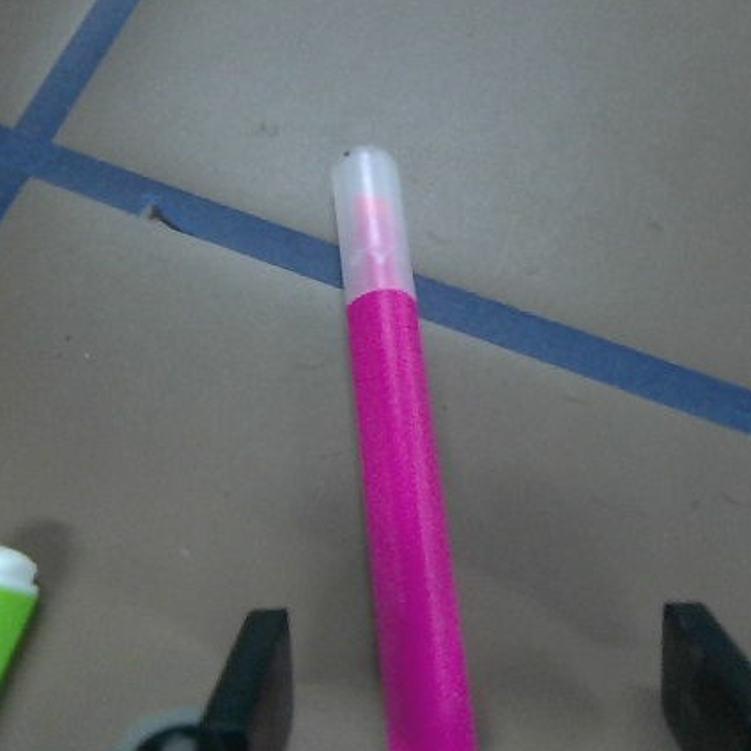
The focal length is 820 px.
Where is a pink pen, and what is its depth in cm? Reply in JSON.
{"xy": [431, 728], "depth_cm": 14.8}
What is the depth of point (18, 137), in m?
0.200
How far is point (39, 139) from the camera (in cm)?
20.0
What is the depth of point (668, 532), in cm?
17.0
